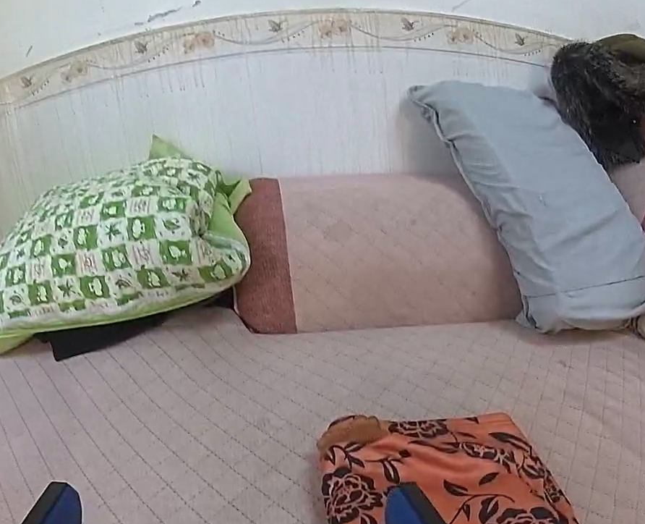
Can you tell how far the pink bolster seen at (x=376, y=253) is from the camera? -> 73.6 centimeters.
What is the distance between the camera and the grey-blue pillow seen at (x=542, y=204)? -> Estimated at 68.2 centimeters.
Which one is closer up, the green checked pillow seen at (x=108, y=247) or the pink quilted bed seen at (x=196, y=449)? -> Closer: the pink quilted bed
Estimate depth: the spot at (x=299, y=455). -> 44.3 centimeters, roughly.
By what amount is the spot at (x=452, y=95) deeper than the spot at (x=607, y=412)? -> That's about 32.7 centimeters.
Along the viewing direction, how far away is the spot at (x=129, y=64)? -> Depth: 84.8 centimeters.
